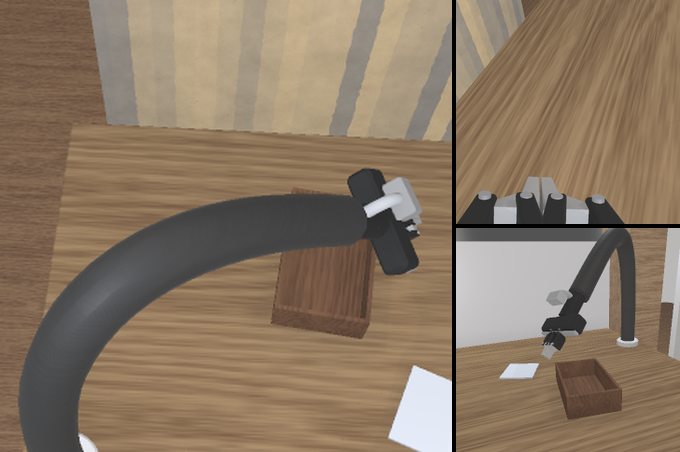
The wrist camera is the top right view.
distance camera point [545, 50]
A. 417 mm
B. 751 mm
A
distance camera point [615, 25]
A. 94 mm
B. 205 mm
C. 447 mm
C
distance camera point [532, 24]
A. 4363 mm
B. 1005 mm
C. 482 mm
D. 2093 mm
C
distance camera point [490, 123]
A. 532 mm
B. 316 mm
B
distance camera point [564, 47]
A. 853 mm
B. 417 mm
B
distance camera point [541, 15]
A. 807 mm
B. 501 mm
B
